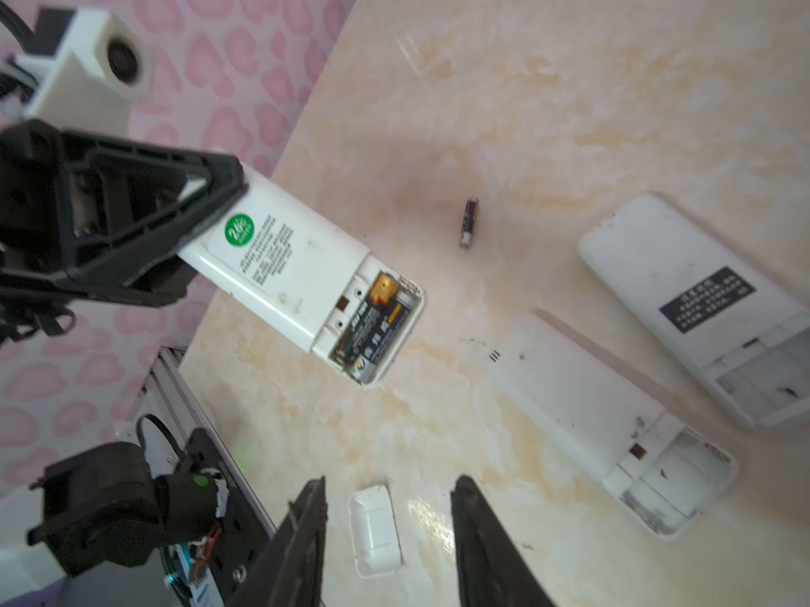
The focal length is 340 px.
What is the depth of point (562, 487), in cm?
20.8
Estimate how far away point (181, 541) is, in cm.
33.3
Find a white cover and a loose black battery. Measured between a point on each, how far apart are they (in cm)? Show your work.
White cover: at (374, 530), depth ≈ 26.9 cm
Loose black battery: at (469, 223), depth ≈ 29.5 cm
Difference in the image plane ≈ 24.7 cm
Depth difference = 29.5 − 26.9 = 2.6 cm
Distance = √(difference in the image plane² + depth difference²) = √(24.7² + 2.6²) = 24.8 cm
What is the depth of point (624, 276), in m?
0.207
